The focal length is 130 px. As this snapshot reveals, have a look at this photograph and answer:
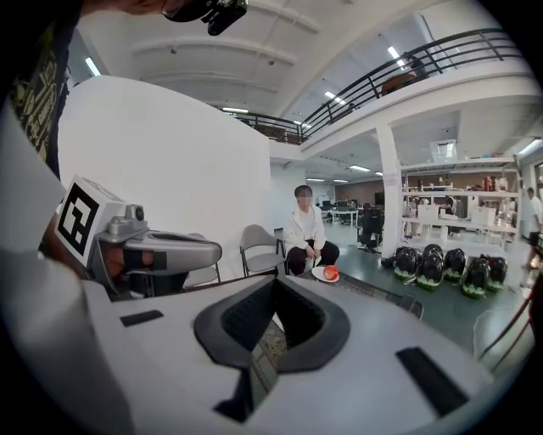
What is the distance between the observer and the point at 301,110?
5.323 m

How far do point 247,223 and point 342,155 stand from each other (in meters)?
4.050

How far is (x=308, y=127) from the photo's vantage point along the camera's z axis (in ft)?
12.740

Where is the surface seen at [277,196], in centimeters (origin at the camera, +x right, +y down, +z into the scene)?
(7.2, -64.5, 481.8)

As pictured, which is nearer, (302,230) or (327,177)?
(302,230)

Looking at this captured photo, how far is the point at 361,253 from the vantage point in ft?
7.785

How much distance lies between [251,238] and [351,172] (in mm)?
5734

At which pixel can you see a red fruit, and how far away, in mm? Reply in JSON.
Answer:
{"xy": [327, 273], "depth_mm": 616}

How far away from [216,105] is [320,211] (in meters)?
6.627

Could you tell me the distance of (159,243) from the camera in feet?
0.335

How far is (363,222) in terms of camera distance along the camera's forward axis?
2.532 meters

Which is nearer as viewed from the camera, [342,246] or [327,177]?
[342,246]

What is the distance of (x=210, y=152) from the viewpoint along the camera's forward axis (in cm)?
137.4

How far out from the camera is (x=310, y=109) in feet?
16.832

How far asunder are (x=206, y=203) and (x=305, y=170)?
4.895m

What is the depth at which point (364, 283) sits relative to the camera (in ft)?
1.788

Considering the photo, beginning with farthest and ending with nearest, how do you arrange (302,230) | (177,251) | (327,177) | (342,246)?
1. (327,177)
2. (342,246)
3. (302,230)
4. (177,251)

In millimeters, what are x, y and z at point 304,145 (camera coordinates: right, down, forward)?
(837, -2021, 3504)
